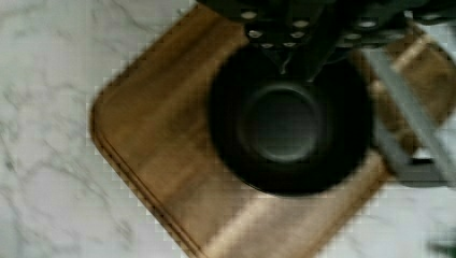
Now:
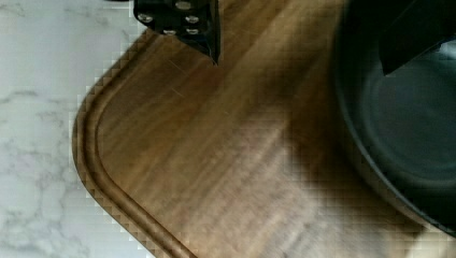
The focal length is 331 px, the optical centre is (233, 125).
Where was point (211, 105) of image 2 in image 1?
[164, 105]
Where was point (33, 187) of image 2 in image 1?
[67, 138]
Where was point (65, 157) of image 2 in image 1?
[85, 124]
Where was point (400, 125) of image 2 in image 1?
[265, 129]
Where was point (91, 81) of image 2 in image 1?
[104, 83]
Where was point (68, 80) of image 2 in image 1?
[91, 81]
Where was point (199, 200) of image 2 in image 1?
[149, 155]
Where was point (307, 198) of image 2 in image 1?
[206, 162]
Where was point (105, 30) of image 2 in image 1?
[115, 55]
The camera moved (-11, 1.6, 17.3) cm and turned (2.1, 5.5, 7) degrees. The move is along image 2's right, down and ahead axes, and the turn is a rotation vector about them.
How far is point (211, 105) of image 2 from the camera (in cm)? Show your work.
Match in image 1: (164, 105)
Lens distortion: small
Without the rotation = (164, 105) rotated by (-2.1, -5.5, -7) degrees = (129, 128)
Parallax in x = 129 - 211 = -82 px
Pixels from centre = 129 - 233 = -104 px
Depth = (focal length · move right - pixels from centre · move ahead) / parallax = (331 · (-11) - (-104) · 17.3) / (-82) = (-3641 - (-1799.2)) / (-82) = -1841.8 / (-82) = 22.5 cm
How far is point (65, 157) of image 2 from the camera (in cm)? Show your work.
Match in image 1: (85, 124)
Lens distortion: small
Without the rotation = (85, 124) rotated by (-2.1, -5.5, -7) degrees = (47, 157)
Parallax in x = 47 - 65 = -18 px
Pixels from centre = 47 - 233 = -186 px
Depth = (focal length · move right - pixels from centre · move ahead) / parallax = (331 · (-11) - (-186) · 17.3) / (-18) = (-3641 - (-3217.8)) / (-18) = -423.2 / (-18) = 23.5 cm
